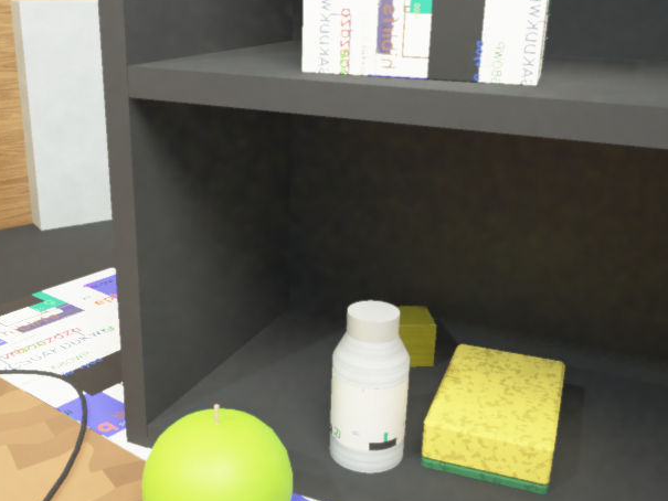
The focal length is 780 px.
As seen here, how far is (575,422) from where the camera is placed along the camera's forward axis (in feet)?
1.720

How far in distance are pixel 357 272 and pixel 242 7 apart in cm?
23.3

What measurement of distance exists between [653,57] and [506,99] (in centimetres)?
21.7

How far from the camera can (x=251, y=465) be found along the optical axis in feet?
1.267

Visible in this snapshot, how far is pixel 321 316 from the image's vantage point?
2.195 feet

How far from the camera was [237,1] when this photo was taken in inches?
20.50

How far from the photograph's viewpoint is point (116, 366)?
0.605 metres

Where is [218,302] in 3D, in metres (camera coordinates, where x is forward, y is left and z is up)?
(0.561, 0.084, -0.038)

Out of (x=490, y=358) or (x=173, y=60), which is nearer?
(x=173, y=60)

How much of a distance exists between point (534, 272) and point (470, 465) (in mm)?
183

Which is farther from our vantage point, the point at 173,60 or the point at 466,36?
the point at 173,60

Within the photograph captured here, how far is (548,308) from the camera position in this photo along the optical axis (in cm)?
59.2

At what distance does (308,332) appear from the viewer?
2.091 feet

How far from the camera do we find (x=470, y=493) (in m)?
0.447

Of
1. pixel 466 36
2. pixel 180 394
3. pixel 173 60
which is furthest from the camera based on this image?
pixel 180 394

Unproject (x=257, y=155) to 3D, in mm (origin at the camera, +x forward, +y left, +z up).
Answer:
(582, 57, 71)

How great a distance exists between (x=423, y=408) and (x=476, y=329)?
4.37 inches
